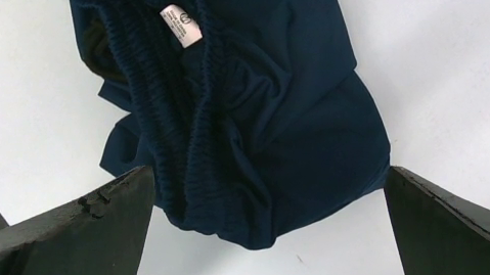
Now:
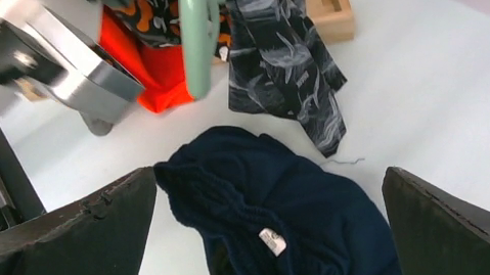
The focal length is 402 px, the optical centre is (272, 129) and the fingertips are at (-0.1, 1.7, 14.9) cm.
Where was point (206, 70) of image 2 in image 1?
out of view
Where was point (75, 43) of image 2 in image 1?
out of view
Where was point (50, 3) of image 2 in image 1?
out of view
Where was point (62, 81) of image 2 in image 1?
out of view
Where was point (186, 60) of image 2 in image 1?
out of view
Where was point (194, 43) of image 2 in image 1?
out of view
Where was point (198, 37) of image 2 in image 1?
out of view
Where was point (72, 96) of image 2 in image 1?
out of view
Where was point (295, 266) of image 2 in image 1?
[212, 72]
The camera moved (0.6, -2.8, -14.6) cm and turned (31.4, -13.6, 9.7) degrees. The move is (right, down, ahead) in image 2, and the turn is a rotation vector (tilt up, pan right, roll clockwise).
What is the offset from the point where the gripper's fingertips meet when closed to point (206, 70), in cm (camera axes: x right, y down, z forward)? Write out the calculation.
Match in image 1: out of view, so can't triangulate
Depth by eye ≈ 19.0 cm
Right of the camera = (x - centre x) · depth / focal length = (206 - 272) · 19.0 / 402 = -3.1 cm
Down from the camera = (y - centre y) · depth / focal length = (70 - 129) · 19.0 / 402 = -2.8 cm
From the fingertips = (right, down, depth) - fingertips = (-3.1, -2.8, 19.0) - (-0.1, 1.7, 14.9) = (-3.0, -4.5, 4.1) cm
Would closing now pinch that exact spot? no
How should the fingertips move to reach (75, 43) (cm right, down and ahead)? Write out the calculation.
Match in image 1: out of view, so can't triangulate
Depth by eye ≈ 15.1 cm
Right of the camera = (x - centre x) · depth / focal length = (75 - 272) · 15.1 / 402 = -7.4 cm
Down from the camera = (y - centre y) · depth / focal length = (43 - 129) · 15.1 / 402 = -3.2 cm
From the fingertips = (right, down, depth) - fingertips = (-7.4, -3.2, 15.1) - (-0.1, 1.7, 14.9) = (-7.3, -4.9, 0.2) cm
Would closing now pinch that exact spot? no
